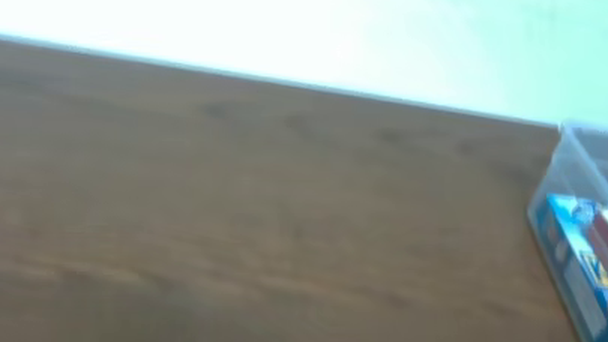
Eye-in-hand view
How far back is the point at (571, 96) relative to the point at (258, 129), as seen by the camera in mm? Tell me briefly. Close to 117 mm.
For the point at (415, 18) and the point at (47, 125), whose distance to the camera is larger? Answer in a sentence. The point at (415, 18) is further.
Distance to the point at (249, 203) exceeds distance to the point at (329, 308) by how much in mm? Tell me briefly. Just about 80 mm.
